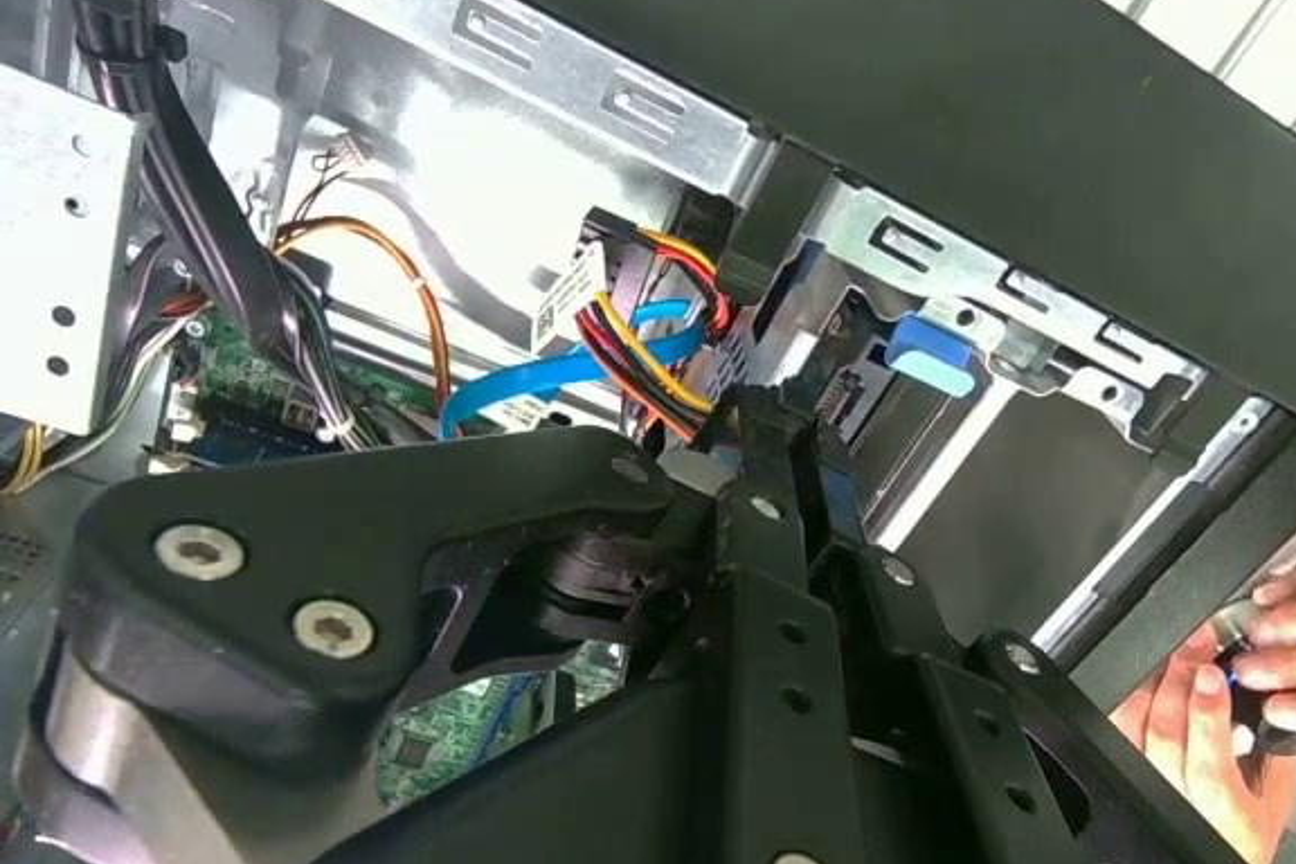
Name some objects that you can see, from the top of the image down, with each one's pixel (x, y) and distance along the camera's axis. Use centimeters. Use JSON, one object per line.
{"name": "orange wire", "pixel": [289, 237], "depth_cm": 28.0}
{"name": "orange wire", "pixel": [183, 304], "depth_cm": 27.2}
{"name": "green circuit board", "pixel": [230, 370], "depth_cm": 30.7}
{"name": "green circuit board", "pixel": [428, 745], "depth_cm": 41.9}

